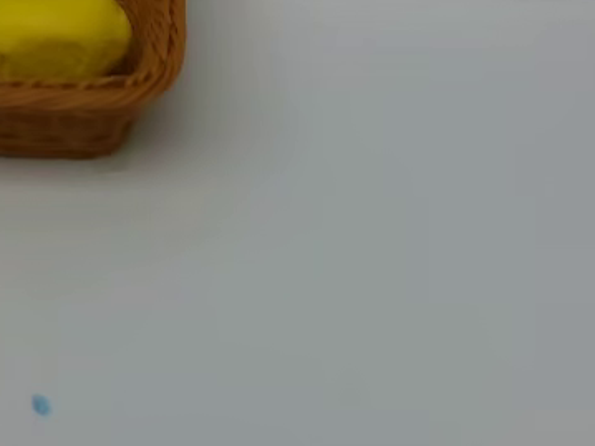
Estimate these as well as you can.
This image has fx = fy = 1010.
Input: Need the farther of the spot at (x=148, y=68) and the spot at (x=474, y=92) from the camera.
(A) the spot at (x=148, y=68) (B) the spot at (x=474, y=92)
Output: B
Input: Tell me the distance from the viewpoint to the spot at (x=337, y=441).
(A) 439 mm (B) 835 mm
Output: A
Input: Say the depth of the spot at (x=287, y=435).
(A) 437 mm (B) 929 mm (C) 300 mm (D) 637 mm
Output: A
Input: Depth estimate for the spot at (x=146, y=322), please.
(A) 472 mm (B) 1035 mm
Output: A
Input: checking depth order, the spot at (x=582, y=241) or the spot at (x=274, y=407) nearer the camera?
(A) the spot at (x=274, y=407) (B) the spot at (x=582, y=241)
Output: A
